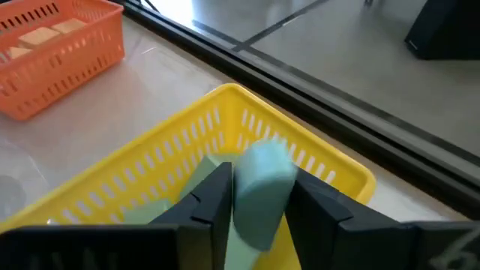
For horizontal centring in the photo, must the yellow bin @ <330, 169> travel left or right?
left
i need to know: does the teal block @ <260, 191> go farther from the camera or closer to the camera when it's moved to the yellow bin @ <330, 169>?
farther
